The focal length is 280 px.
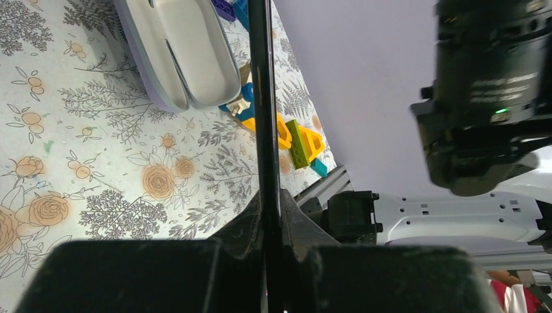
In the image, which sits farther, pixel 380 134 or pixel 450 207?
pixel 380 134

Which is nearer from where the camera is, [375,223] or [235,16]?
[375,223]

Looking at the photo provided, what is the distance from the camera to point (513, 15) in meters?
0.14

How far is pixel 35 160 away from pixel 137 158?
88 mm

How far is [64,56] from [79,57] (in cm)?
1.5

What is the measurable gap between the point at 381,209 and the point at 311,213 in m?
0.13

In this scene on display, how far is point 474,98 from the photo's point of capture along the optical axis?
166mm

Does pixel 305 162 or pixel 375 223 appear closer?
pixel 375 223

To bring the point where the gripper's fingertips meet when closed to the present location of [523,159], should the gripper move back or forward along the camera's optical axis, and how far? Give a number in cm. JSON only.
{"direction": "forward", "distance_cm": 5.1}

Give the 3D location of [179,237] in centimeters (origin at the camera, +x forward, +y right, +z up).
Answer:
(32.4, -11.3, -9.0)

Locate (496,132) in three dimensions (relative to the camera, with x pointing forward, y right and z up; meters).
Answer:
(0.194, 0.153, 0.019)

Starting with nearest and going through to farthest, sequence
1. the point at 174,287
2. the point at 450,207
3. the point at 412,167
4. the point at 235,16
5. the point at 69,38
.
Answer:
the point at 174,287, the point at 69,38, the point at 450,207, the point at 235,16, the point at 412,167

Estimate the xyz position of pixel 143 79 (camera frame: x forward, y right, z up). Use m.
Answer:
(0.310, -0.149, 0.089)

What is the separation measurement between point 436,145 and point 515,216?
238 mm

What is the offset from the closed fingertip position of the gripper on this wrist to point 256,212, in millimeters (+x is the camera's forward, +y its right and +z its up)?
(-44, -5, -1)

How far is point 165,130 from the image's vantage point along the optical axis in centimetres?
34.9

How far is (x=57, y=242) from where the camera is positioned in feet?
0.77

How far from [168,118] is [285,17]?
519 mm

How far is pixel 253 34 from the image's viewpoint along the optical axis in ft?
0.27

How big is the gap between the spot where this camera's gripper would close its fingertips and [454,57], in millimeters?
133

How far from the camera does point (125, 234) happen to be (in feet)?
0.91

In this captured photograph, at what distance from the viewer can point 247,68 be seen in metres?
0.46

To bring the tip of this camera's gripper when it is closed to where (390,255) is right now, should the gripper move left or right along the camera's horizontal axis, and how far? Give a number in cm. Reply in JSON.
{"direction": "right", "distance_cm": 1.6}

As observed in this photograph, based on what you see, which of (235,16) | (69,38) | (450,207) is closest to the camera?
(69,38)

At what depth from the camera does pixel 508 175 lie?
8.79 inches

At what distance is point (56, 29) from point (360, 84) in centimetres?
58.9

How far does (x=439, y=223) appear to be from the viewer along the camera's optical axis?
36.8 centimetres
